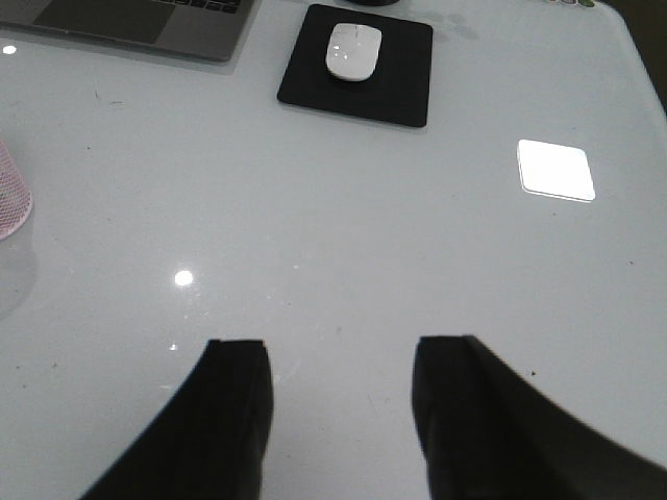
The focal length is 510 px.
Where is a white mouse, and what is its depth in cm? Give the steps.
Pixel: (352, 49)
Edge pixels: (329, 46), (376, 58)
Size in the image = sqrt((376 - 329)^2 + (58 - 46)^2) = 49 px
True size ≈ 5.6 cm
Depth = focal length * true size / size in the image = 510 * 5.6 / 49 = 58.3 cm
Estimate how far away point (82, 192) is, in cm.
45.1
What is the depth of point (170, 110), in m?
0.53
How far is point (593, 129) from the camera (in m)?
0.58
